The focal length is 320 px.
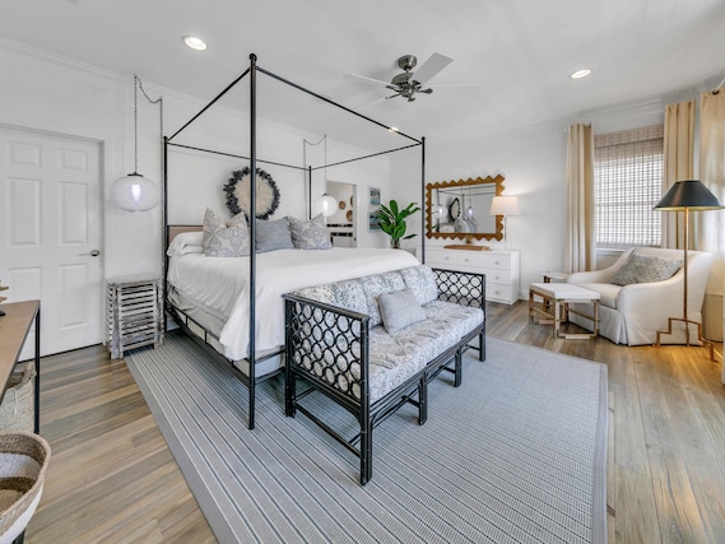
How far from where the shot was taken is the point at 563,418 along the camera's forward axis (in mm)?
1926

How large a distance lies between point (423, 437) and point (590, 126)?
4.51m

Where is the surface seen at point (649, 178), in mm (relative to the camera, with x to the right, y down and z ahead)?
(3464, -1127, 3932)

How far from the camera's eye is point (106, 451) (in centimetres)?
162

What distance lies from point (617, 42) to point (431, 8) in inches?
65.4

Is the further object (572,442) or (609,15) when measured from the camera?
(609,15)

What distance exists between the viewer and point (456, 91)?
10.4 ft

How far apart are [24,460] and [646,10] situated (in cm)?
401

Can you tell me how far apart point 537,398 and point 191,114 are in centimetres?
421

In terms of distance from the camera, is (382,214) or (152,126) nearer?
(152,126)

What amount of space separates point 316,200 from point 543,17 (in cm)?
333

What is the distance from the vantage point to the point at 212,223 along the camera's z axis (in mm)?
3114

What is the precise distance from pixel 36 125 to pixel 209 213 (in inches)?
56.0

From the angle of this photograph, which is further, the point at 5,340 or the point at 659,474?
the point at 659,474

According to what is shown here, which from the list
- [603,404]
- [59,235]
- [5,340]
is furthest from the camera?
[59,235]

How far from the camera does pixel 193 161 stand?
354 centimetres

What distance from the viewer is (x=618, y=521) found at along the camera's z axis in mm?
1258

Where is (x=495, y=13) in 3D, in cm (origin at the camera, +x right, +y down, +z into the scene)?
(91, -178, 221)

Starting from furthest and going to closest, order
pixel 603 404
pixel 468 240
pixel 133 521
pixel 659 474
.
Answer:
1. pixel 468 240
2. pixel 603 404
3. pixel 659 474
4. pixel 133 521

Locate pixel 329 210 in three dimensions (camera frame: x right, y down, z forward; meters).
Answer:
(-0.48, -0.88, 4.60)

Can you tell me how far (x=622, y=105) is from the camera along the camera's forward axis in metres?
3.92

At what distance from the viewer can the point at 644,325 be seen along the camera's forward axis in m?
3.13

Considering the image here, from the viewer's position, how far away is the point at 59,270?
2.78m
